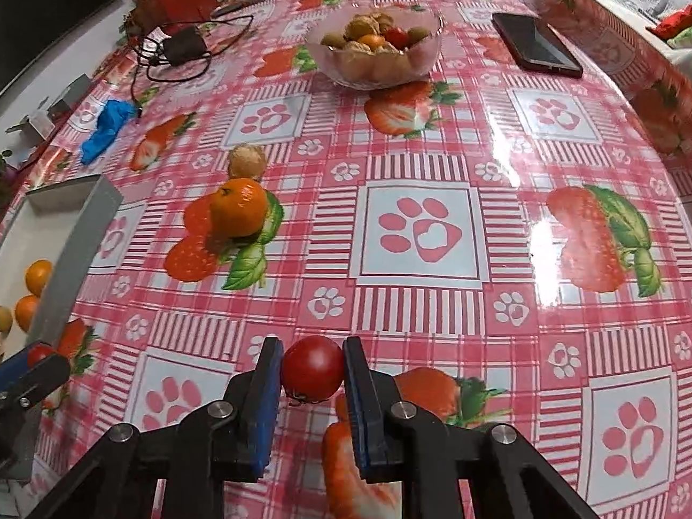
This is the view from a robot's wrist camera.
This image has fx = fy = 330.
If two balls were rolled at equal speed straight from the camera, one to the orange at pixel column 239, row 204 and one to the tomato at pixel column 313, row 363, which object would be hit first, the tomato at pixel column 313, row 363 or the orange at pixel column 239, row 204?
The tomato.

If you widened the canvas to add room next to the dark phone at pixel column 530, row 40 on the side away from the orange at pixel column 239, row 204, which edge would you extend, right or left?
Right.

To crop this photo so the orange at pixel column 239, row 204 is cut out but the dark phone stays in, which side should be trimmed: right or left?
Left.

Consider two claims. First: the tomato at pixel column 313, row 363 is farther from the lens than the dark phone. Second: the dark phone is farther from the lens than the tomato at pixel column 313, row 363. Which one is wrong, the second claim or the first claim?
The first claim.

